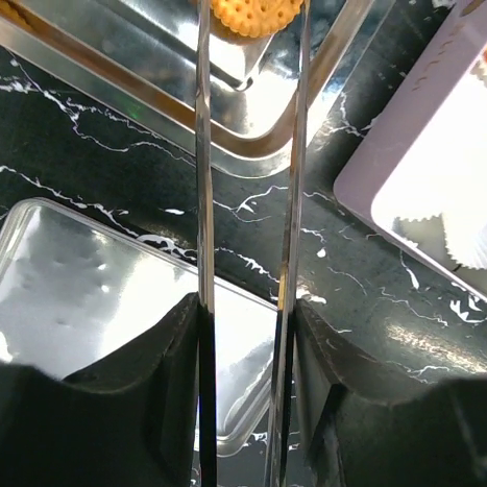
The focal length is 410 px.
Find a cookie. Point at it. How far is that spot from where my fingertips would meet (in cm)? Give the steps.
Where the fingertips would meet: at (250, 306), depth ≈ 14.9 cm
Cookie: at (248, 18), depth ≈ 18.2 cm
Forward = object depth − fingertip depth = 18.2 − 14.9 = 3.3 cm
Right of the fingertips ≈ -0.1 cm
Down from the fingertips ≈ -12.6 cm
Straight-line distance = √(forward² + right² + down²) = √(3.3² + (-0.1)² + (-12.6)²) = 13.0 cm
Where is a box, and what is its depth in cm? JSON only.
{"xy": [453, 54], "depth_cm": 20.1}
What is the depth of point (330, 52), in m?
0.215
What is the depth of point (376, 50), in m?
0.224
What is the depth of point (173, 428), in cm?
7.2
